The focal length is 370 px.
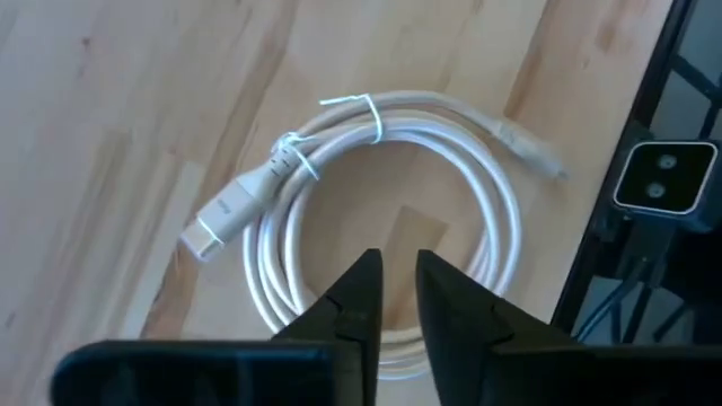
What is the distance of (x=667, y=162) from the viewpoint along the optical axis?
0.213m

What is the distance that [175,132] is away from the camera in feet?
0.501

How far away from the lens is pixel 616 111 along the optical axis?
0.242 m

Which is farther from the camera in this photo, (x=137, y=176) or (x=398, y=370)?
(x=398, y=370)

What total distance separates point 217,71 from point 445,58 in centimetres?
11.4

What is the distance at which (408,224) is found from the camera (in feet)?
0.644

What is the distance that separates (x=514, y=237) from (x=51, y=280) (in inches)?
8.18

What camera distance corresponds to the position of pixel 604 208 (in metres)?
0.237

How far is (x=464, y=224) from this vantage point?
208 millimetres

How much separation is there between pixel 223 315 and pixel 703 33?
37.0 cm

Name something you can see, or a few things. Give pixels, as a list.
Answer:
- coiled white cable [384,226]

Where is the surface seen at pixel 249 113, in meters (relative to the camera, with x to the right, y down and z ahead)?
(-0.051, -0.041, 0.162)

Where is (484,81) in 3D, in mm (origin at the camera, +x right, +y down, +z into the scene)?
(67, -69, 202)

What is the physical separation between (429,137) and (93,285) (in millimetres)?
160

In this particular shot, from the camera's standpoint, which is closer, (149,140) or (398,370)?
(149,140)

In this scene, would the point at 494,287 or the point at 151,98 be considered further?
the point at 494,287

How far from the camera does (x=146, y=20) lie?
5.68 inches

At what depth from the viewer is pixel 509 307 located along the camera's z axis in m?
0.069
